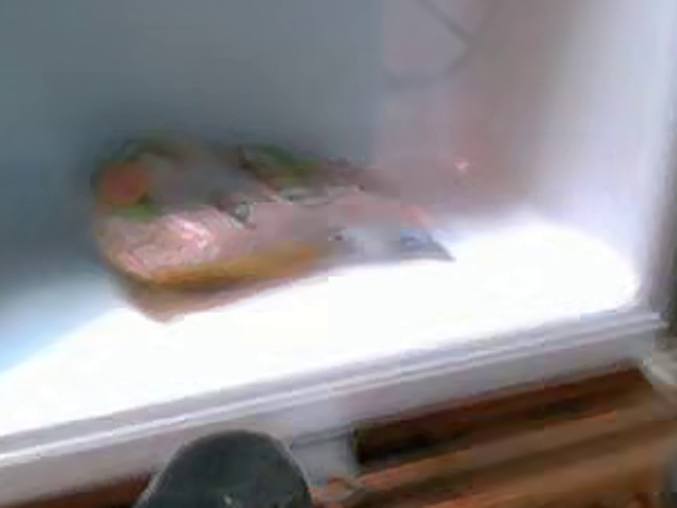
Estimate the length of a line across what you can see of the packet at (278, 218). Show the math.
Actual span ≈ 18.0 cm
Edge pixels: (95, 218), (421, 218)
Span in pixels = 421 - 95 = 326 px
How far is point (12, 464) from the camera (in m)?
0.360
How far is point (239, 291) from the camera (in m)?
0.440
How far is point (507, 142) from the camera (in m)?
0.545
